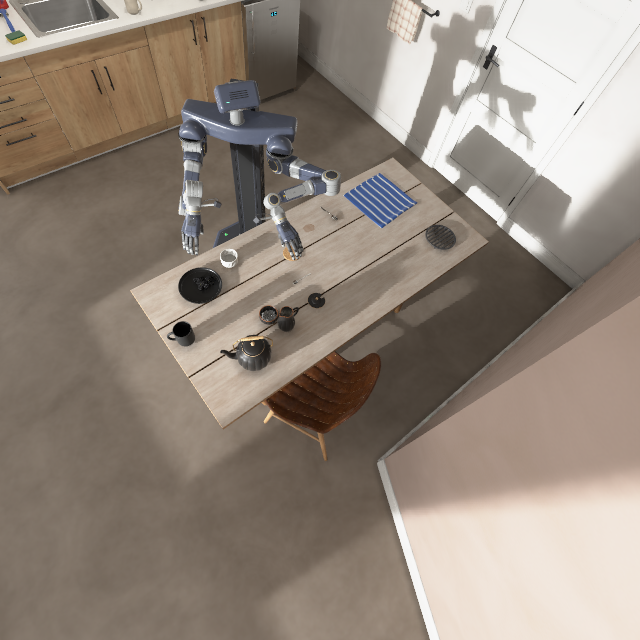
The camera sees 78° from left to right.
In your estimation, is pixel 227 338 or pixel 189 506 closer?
pixel 227 338

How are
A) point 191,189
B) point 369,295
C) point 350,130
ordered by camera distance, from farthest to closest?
1. point 350,130
2. point 369,295
3. point 191,189

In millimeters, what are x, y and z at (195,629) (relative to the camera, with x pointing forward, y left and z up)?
(1913, 605, -1503)

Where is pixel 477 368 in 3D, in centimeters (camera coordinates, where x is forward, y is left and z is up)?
(273.1, -109.2, -33.6)

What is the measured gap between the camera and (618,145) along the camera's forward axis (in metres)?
2.425

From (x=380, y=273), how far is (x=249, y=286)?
0.700m

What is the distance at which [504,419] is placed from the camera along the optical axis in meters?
1.109

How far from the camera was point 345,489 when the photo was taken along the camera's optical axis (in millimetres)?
2279

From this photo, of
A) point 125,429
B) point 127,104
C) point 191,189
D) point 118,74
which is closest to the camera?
point 191,189

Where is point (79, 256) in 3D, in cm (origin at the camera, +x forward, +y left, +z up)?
(282.5, 172.5, 45.5)

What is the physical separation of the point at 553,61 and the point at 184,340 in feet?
9.153

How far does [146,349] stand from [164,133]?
6.886ft

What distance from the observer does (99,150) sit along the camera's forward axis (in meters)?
3.276

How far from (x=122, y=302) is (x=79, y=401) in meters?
0.698

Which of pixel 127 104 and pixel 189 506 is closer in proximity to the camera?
pixel 189 506

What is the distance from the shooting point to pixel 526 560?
112.4 cm

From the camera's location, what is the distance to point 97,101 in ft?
9.607

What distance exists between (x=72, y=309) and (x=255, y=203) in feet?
4.680

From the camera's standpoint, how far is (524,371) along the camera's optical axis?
0.995m

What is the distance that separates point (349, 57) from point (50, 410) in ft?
12.627

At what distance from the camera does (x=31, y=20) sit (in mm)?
2707

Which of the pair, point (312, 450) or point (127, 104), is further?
point (127, 104)

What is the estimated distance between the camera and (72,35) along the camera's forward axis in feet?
8.324
